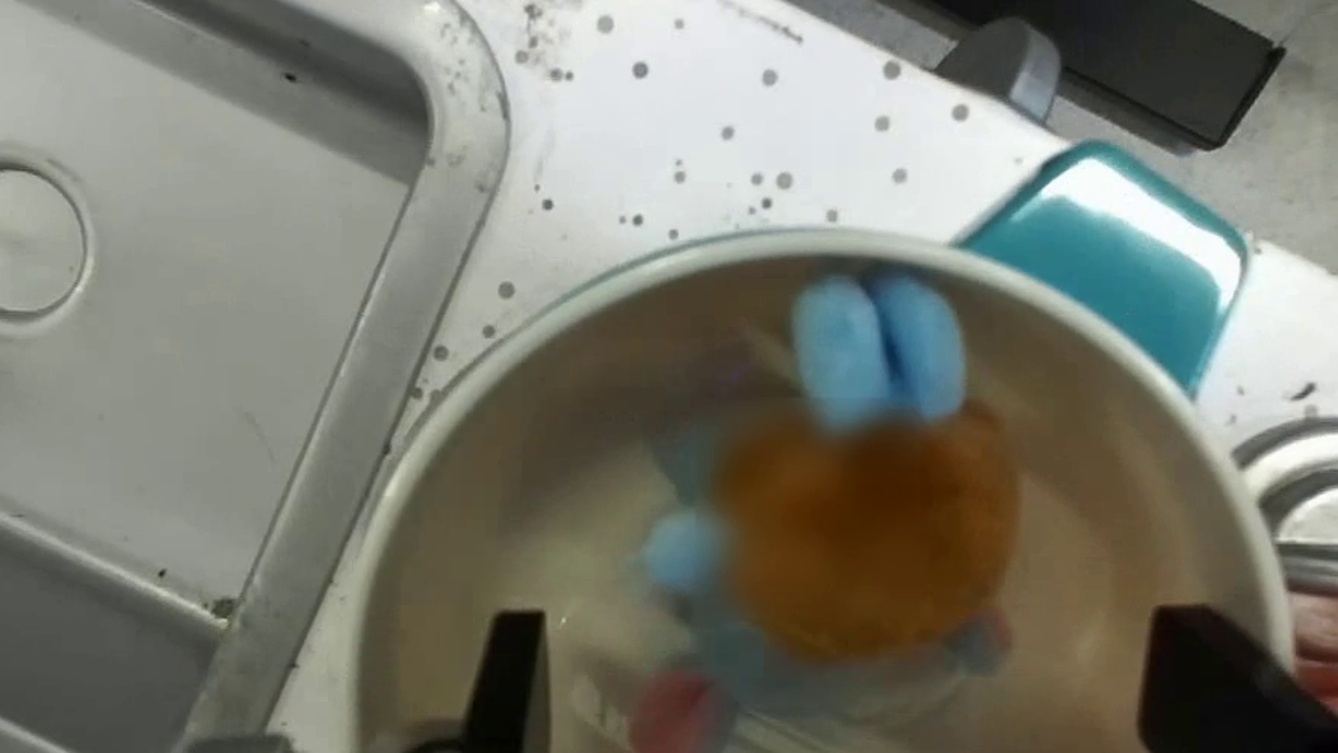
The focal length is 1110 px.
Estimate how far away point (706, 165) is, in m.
0.209
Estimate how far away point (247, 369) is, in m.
0.291
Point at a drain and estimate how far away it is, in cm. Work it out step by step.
Position in the image: (11, 223)
Edge pixels: (13, 168), (13, 316)
Size in the image = 316 - 168 = 148 px
Physical size ≈ 3.8 cm
Distance = focal length · physical size / size in the image = 1110 · 3.8 / 148 = 28.5 cm
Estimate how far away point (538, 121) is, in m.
0.210
